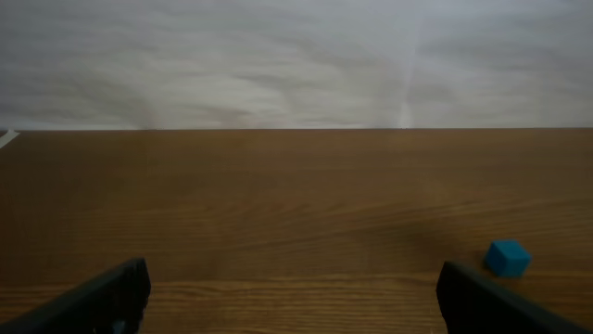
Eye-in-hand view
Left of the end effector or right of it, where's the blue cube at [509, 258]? Right.
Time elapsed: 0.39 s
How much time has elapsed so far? 0.39 s
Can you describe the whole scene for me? The view looks across a dimly lit brown wooden surface towards a pale, slightly wrinkled backdrop. Two dark gripper fingers reach in from the bottom left and bottom right. A small blue cube rests on the wood near the right-hand finger, and most of the surface is empty.
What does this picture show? A small blue cube sits on a brown wooden surface, with dark gripper fingers at the bottom edge and a pale, wrinkled backdrop behind.
